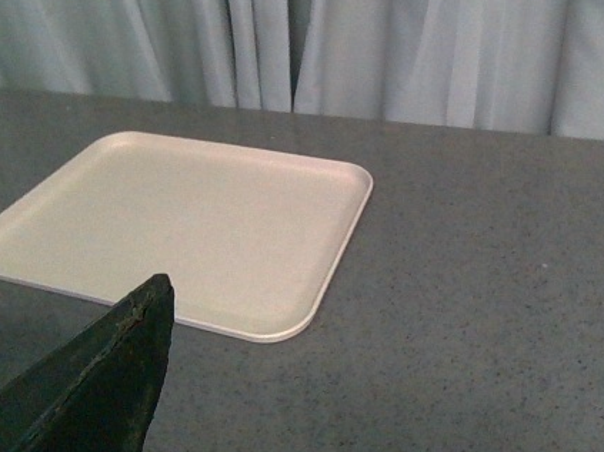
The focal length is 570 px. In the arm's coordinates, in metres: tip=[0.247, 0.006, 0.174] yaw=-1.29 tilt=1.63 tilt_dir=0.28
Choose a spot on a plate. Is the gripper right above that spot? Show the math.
Plate: pixel (179, 223)
Spot straight below the gripper: below the picture
Gap right in the picture ≈ -0.176 m
Gap up in the picture ≈ 0.350 m
Picture right, in the arm's axes = (cos(yaw), sin(yaw)) = (cos(-1.29), sin(-1.29)) = (0.277, -0.961)
Picture up, in the arm's axes = (-sin(yaw), cos(yaw)) = (0.961, 0.277)
Move = gap right × picture right + gap up × picture up = -0.176 × (0.277, -0.961) + 0.350 × (0.961, 0.277) = (0.288, 0.266) m
Goal = tip + move = (0.247, 0.006) + (0.288, 0.266) = (0.535, 0.272) m
Distance to move = √(0.288² + 0.266²) = 0.392 m
Lined up (within 0.02 m)? 0.392 ≥ 0.02, so no
